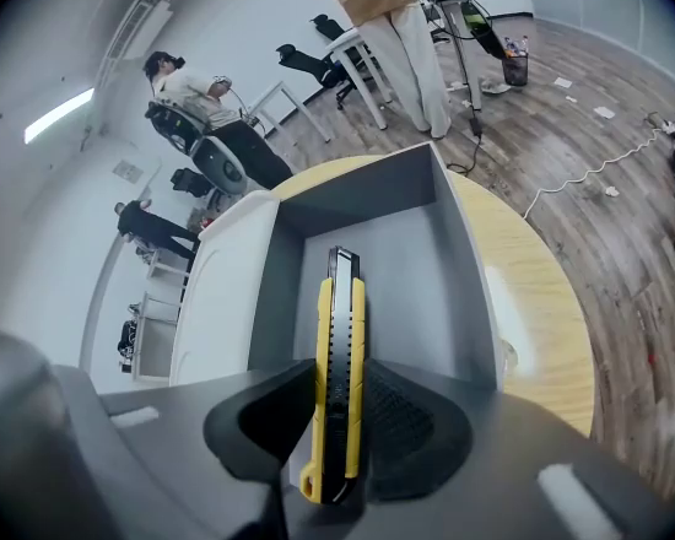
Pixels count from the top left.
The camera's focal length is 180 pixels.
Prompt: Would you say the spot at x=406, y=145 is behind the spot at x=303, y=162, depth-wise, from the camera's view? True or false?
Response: False.

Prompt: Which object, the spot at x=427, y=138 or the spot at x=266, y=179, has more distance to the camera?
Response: spot at x=266, y=179

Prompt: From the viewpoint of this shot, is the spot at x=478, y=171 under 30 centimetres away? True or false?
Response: False.

